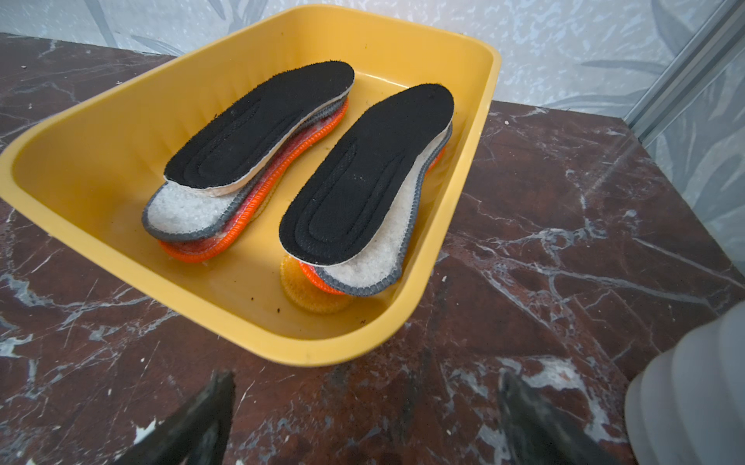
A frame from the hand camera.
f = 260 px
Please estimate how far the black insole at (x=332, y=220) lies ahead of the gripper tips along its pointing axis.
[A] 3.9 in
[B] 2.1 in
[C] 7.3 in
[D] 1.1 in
A
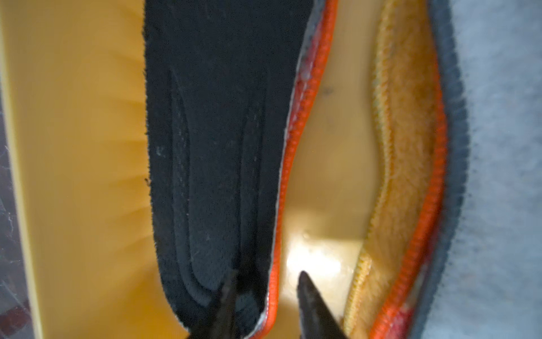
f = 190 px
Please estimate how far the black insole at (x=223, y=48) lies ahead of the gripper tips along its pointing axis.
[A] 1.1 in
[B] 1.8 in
A
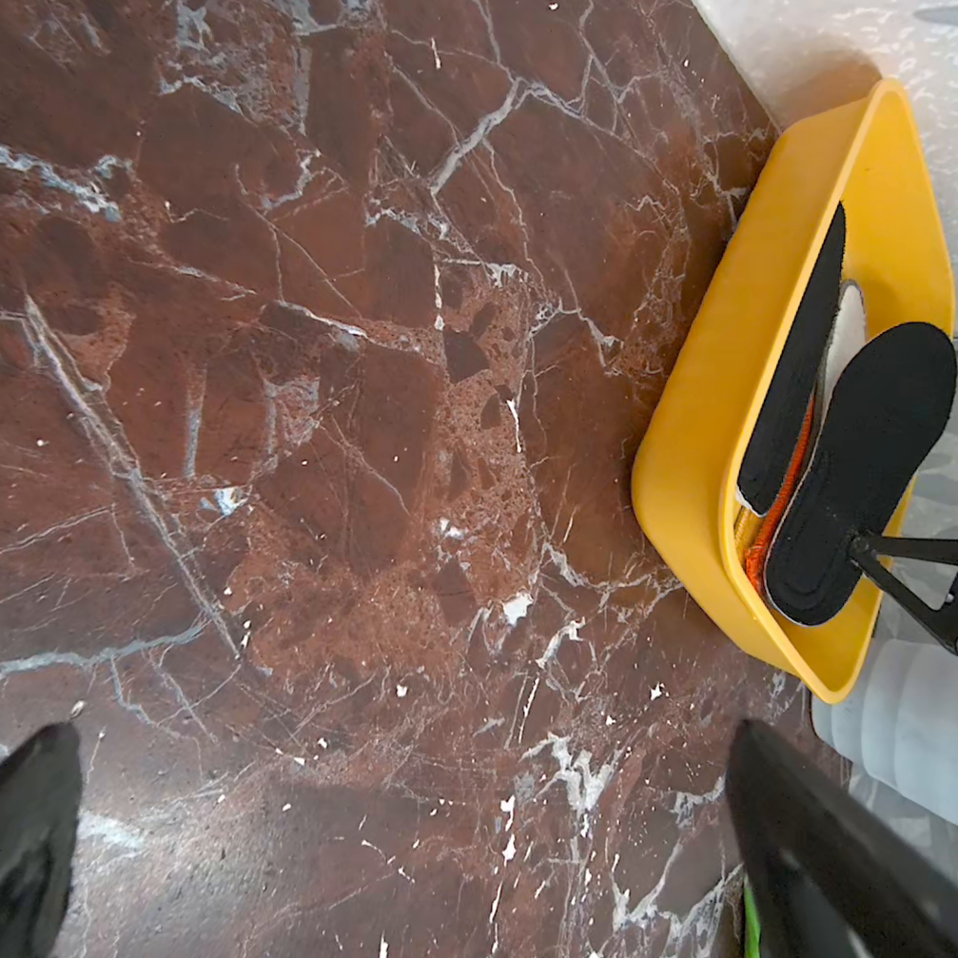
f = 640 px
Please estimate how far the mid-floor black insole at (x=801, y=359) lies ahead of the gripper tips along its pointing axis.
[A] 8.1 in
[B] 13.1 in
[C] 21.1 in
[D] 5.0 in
B
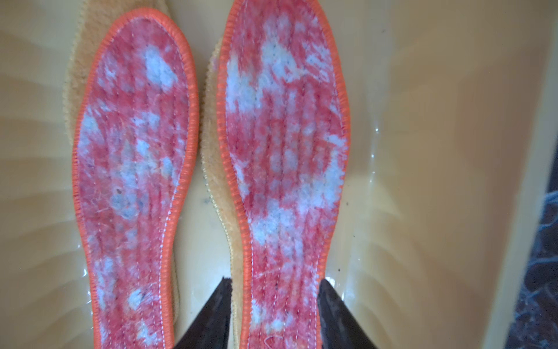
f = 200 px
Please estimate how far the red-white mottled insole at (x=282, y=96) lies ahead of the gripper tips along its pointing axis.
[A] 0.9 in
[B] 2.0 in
B
